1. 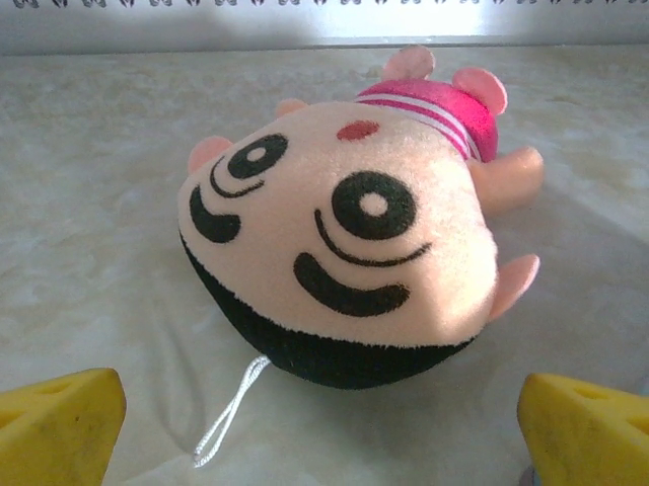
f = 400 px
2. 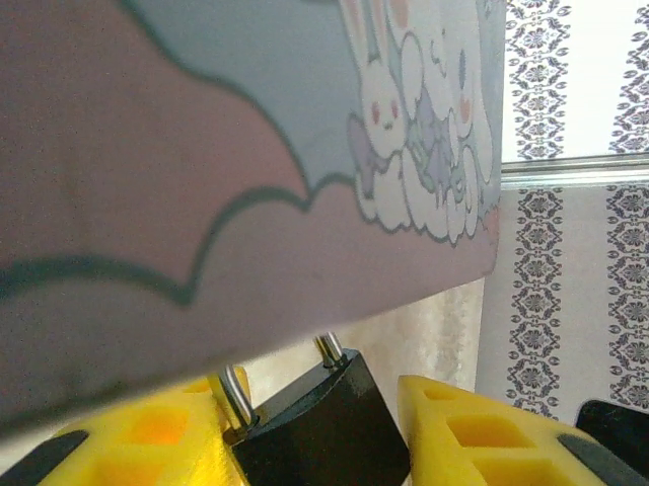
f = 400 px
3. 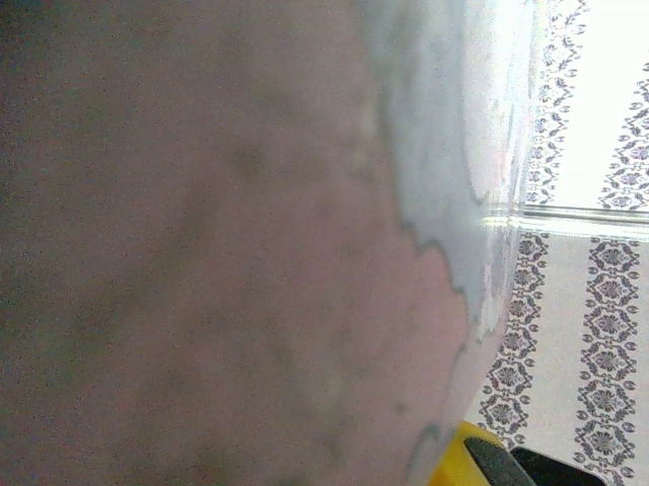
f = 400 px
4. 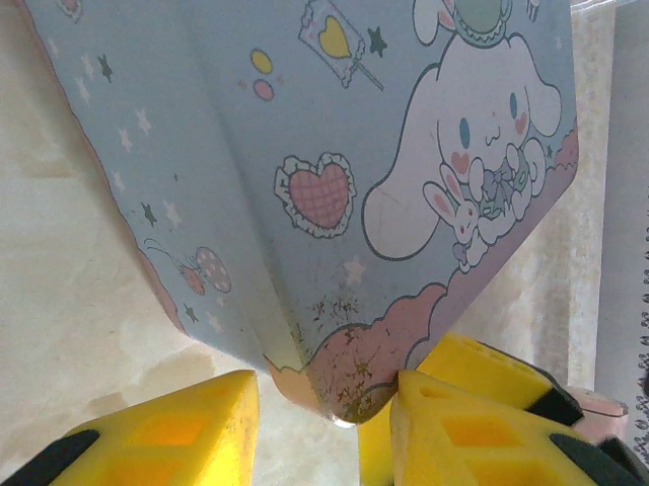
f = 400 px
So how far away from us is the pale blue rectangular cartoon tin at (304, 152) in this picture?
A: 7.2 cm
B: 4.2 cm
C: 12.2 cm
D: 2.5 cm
A
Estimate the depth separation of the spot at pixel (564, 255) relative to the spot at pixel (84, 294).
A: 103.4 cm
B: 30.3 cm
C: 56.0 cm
B
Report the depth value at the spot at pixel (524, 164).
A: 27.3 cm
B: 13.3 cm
B
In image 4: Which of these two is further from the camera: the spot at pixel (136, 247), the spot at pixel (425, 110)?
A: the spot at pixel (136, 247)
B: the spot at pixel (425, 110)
A
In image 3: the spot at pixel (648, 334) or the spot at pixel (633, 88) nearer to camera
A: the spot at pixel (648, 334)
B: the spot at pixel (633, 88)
B
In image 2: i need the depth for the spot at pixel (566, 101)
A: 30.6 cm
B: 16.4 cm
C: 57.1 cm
C
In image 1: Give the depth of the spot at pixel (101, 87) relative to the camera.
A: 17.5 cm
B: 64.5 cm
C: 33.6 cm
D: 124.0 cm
C
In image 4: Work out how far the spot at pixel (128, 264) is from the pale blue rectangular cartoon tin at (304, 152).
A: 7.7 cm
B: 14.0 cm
A
